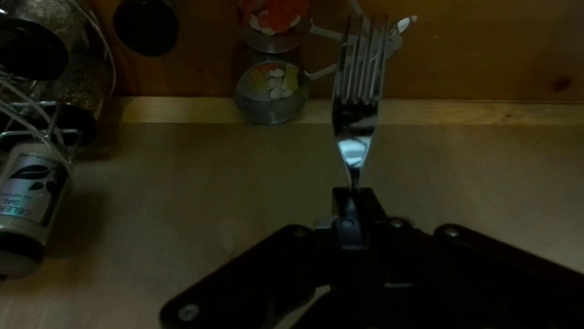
> Give me the range from the camera to the spot at pixel (32, 180). No need to be exact. Tell me briefly.
Somewhere near 0.24 m.
> What's the depth to the spot at pixel (470, 75)? No need to be exact. Tell me briefly.
0.43 m or so.
> the depth at the spot at pixel (561, 168)? No need to be exact. Tell me briefly.
Depth: 0.41 m.
> What's the camera's distance to the spot at pixel (92, 58)? No need to be exact. Tell me briefly.
About 0.34 m from the camera.
> Let me know the depth of the spot at pixel (100, 137). No need to be exact. Answer in a sentence.
That's 0.38 m.
